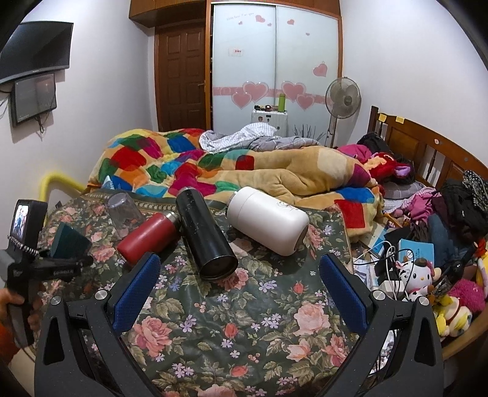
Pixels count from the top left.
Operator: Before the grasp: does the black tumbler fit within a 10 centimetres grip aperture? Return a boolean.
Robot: True
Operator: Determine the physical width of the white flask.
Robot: 7.8 centimetres
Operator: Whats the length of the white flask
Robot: 13.9 centimetres
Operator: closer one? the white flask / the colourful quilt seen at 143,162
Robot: The white flask
